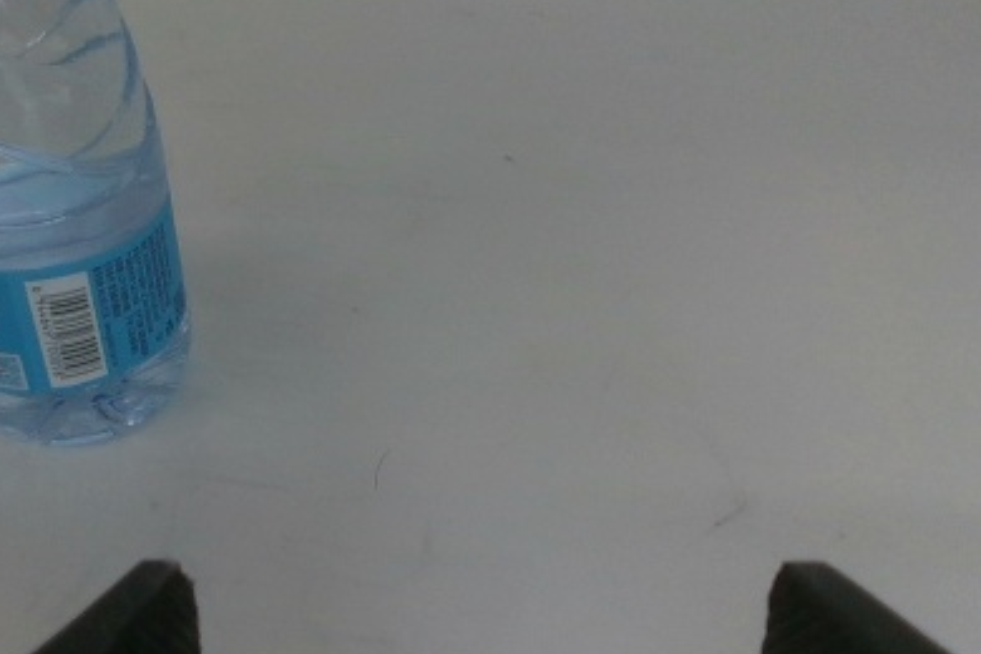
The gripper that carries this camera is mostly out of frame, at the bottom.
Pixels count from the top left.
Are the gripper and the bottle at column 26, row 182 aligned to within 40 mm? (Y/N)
N
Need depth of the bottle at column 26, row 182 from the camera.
247 mm
